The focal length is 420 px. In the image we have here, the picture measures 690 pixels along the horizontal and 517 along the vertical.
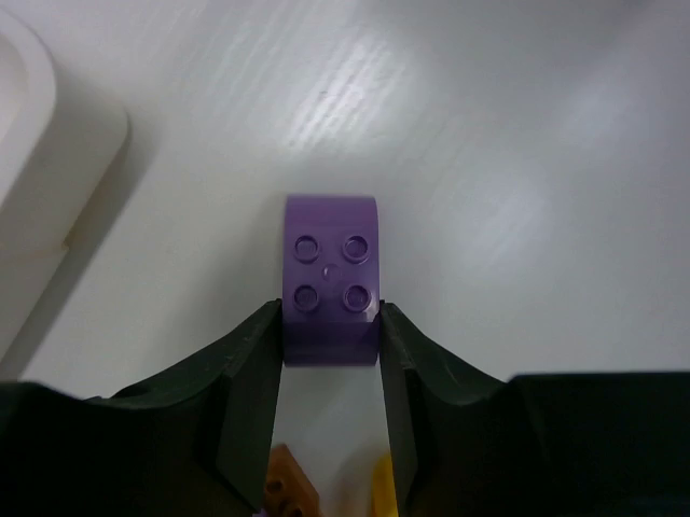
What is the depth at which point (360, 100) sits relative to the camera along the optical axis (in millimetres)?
154

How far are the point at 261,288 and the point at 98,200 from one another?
0.07 m

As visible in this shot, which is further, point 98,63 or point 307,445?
point 307,445

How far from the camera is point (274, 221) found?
0.16m

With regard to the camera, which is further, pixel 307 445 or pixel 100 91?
pixel 307 445

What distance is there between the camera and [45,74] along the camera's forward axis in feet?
0.31

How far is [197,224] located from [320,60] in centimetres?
7.5

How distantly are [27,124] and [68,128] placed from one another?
0.042 ft

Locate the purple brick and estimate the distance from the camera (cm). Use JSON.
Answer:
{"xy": [329, 275], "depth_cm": 13.4}

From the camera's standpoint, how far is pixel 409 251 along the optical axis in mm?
166

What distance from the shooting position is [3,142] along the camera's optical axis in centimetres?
9.7

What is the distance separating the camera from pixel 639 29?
15.4cm

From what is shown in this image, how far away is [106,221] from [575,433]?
16.8 centimetres

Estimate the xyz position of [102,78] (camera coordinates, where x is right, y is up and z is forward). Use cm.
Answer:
(-8.7, 6.4, 14.7)

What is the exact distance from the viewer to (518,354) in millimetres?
177

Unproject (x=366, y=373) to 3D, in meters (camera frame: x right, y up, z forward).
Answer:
(0.007, -0.047, 0.175)

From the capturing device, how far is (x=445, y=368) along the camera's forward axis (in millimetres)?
86

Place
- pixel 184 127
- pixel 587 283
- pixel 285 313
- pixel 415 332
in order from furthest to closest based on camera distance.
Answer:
1. pixel 587 283
2. pixel 184 127
3. pixel 285 313
4. pixel 415 332
